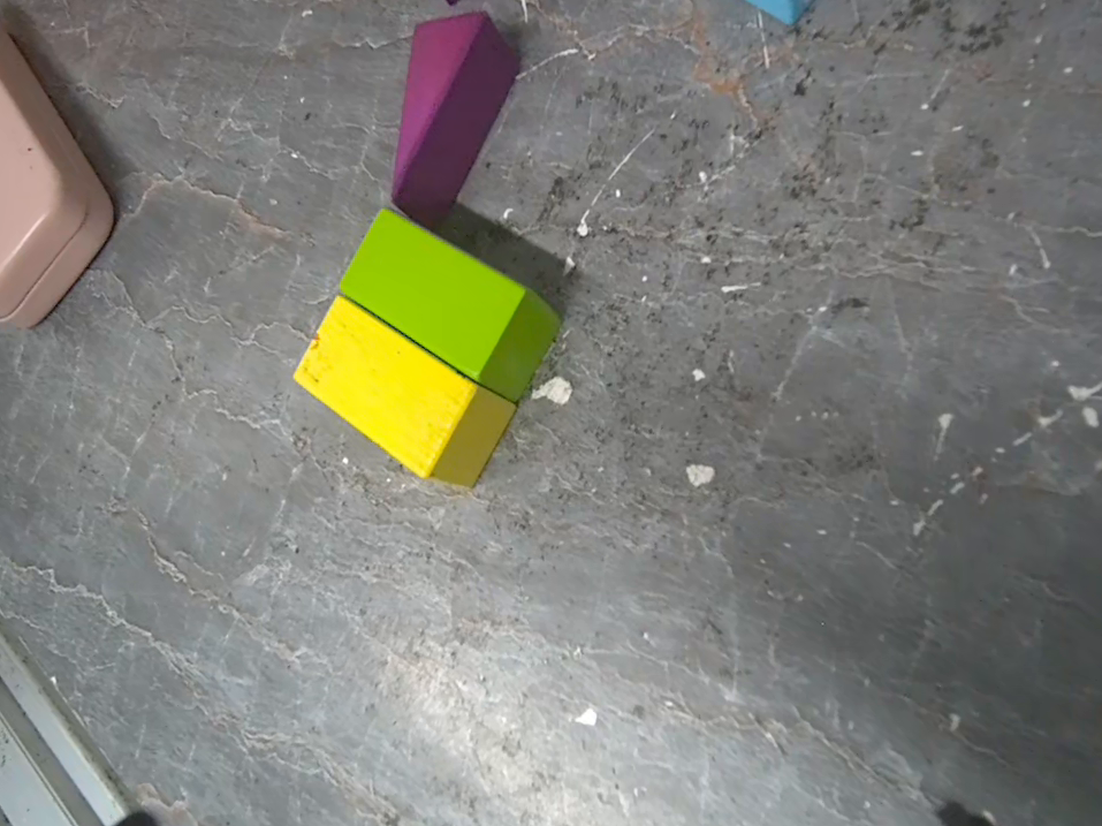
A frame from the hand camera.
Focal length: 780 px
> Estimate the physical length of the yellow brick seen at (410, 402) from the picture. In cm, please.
6.5
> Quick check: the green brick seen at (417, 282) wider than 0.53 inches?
Yes
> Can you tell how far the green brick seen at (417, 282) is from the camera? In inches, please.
9.2
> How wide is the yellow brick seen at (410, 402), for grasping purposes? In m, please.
0.029
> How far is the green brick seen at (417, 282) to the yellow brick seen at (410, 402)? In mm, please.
34
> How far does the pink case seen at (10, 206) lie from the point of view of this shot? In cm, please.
31.1
